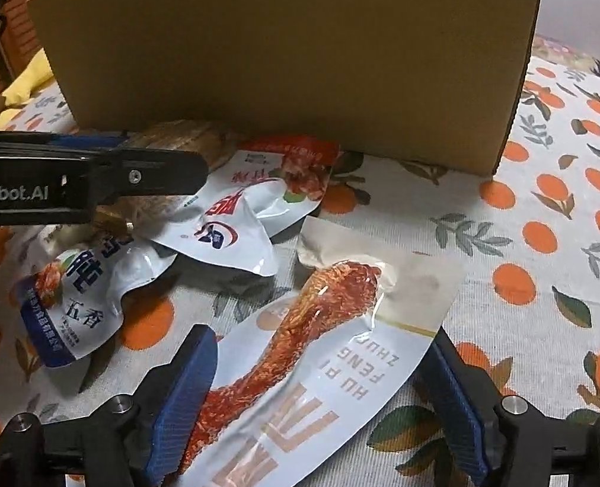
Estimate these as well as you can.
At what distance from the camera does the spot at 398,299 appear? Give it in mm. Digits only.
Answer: 117
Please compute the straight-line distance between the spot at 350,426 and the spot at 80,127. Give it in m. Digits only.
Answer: 0.294
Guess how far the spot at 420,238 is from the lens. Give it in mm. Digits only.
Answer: 153
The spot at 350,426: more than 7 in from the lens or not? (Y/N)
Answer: N.
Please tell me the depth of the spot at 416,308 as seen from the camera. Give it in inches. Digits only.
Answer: 4.4
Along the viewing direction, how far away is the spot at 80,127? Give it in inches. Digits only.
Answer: 10.0
